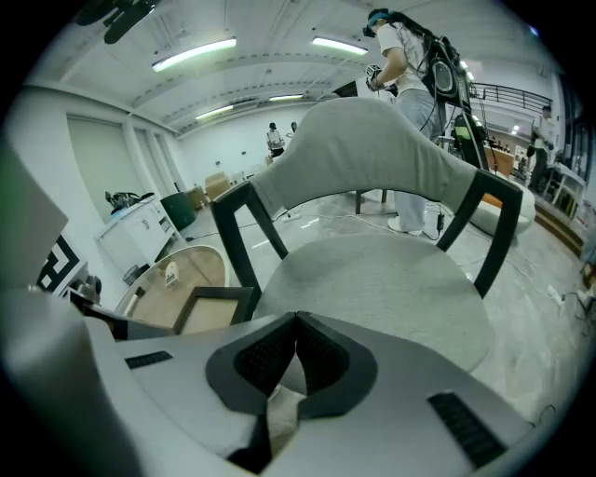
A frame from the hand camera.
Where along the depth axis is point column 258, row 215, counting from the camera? About 29.8 cm.
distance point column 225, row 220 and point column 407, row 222 About 116.4 cm.
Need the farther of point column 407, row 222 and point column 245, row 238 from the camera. Point column 245, row 238.
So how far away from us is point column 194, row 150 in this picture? About 395.2 cm.
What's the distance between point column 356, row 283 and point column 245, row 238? About 130.1 cm.
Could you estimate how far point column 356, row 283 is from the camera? About 24.0 cm.
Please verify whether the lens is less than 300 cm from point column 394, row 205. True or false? True.
